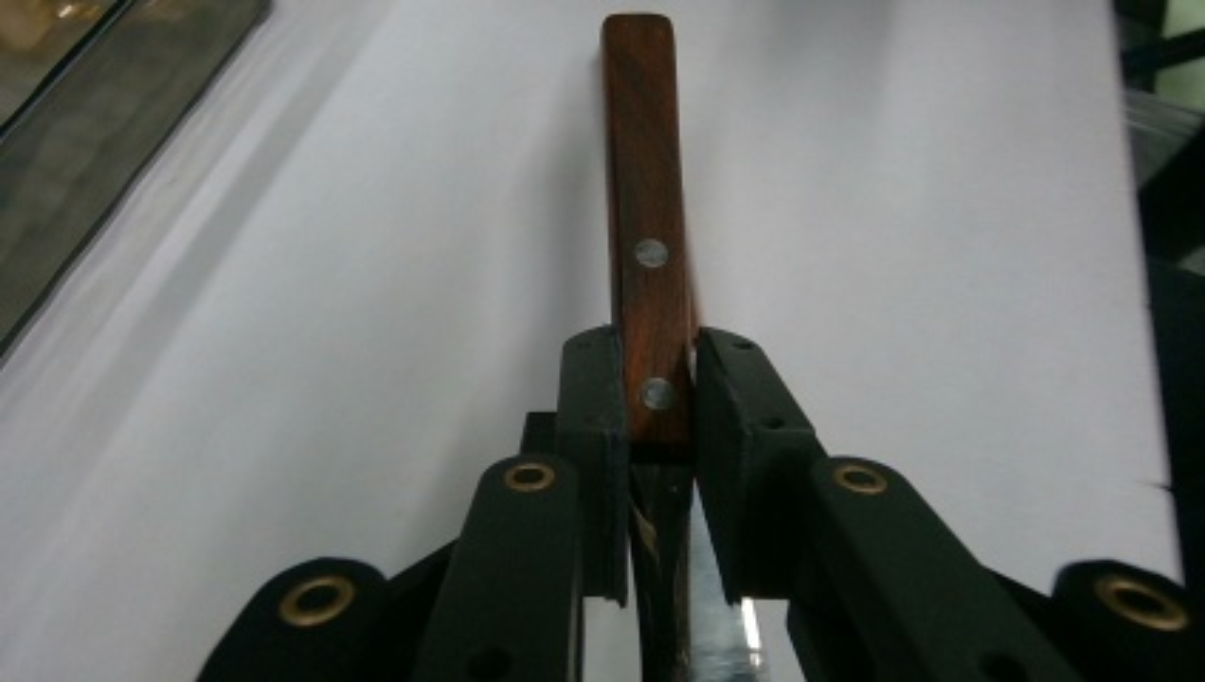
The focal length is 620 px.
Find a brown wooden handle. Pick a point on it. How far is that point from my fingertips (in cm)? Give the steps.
Where the fingertips would meet: pixel (658, 376), depth ≈ 11.2 cm
Brown wooden handle: pixel (649, 291), depth ≈ 9.6 cm
Forward = object depth − fingertip depth = 9.6 − 11.2 = -1.6 cm
Right of the fingertips ≈ -0.3 cm
Down from the fingertips ≈ -1.4 cm
Straight-line distance = √(forward² + right² + down²) = √((-1.6)² + (-0.3)² + (-1.4)²) = 2.1 cm
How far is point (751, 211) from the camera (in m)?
0.165
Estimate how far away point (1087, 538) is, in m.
0.137
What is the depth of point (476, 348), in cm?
14.3
